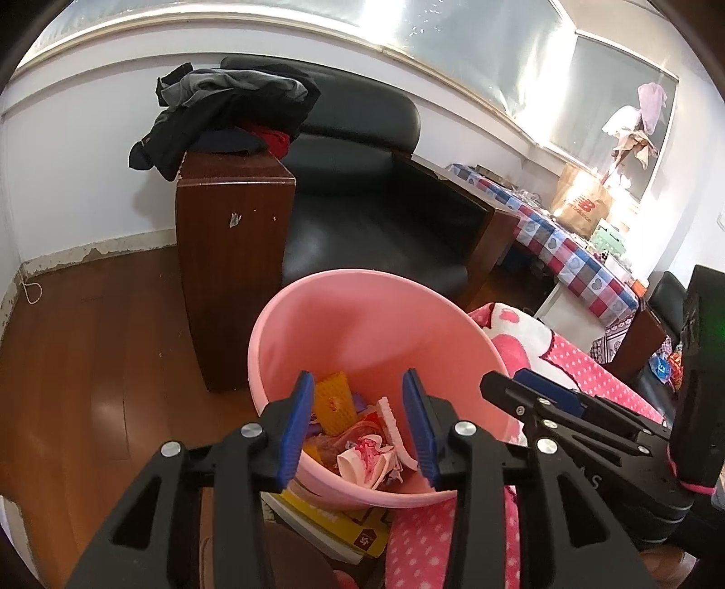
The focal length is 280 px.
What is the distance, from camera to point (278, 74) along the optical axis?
422 millimetres

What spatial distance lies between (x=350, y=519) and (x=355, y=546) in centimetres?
4.0

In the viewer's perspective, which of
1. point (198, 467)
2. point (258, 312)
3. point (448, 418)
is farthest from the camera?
point (258, 312)

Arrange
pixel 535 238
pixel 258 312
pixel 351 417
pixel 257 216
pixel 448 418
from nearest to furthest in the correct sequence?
pixel 448 418, pixel 351 417, pixel 257 216, pixel 258 312, pixel 535 238

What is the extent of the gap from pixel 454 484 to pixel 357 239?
0.689 m

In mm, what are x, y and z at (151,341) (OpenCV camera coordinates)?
(-633, 101, 668)

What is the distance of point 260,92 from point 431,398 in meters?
0.609

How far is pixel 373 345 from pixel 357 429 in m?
0.109

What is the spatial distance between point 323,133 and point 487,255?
66.4 cm

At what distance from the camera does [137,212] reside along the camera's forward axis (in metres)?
0.829

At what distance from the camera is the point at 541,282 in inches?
67.40

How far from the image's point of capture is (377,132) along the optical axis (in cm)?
88.5

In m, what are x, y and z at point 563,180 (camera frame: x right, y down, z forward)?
(1.234, -0.778, 1.236)

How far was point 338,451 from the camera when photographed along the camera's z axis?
306mm

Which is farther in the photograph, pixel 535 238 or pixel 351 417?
pixel 535 238

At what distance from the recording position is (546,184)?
65.11 inches

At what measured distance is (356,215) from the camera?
826mm

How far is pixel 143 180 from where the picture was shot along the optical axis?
2.490 ft

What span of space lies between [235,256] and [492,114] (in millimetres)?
1682

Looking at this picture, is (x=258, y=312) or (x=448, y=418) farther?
(x=258, y=312)

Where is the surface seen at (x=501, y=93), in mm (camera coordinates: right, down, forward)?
(860, -1309, 1165)

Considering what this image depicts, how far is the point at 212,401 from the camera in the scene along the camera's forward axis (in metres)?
0.616

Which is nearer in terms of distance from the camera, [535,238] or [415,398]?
[415,398]
